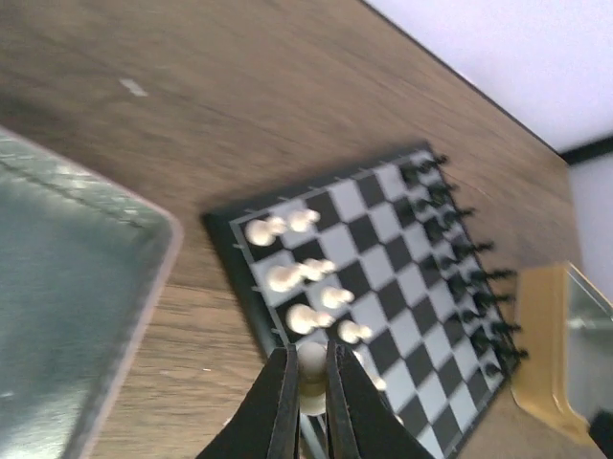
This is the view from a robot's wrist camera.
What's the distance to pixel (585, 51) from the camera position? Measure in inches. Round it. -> Roughly 21 inches.
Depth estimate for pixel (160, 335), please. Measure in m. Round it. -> Depth: 0.23 metres.
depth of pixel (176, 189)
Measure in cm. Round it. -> Somewhere near 26 centimetres.
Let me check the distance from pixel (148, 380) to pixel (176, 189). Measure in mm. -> ~122 millimetres
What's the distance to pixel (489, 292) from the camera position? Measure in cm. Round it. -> 42 centimetres or so.
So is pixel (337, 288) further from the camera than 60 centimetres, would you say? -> No.
